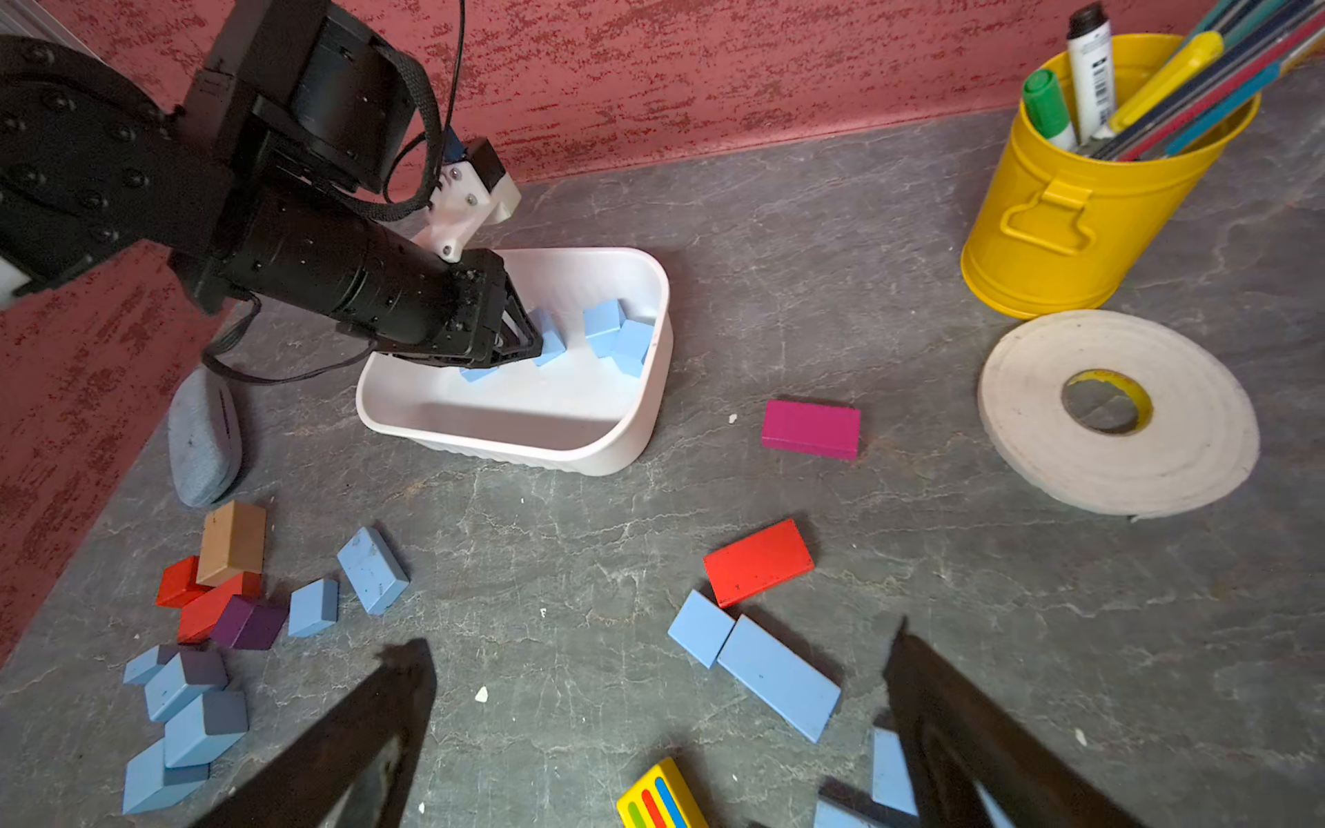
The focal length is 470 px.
Ranked by vertical place in the image, with rank 1 nearest the top edge, which of the tape roll or the red block seen at x=757, y=564 has the higher-numbered rank? the red block
After spinning the image a half circle, would the tape roll lie right or left of centre? left
Using the usual image convention with the origin at the top-left corner, which has a smaller row index: the blue cube seen at x=550, y=336 or the red block seen at x=757, y=564? the blue cube
To line the tape roll up horizontally with the red block seen at x=757, y=564 in the image, which way should it not slide, right or left? right
A curtain drawn sideways across the camera's view hides the blue cube seen at x=550, y=336 sooner than the red block seen at x=757, y=564. Was it drawn from the left or right? left
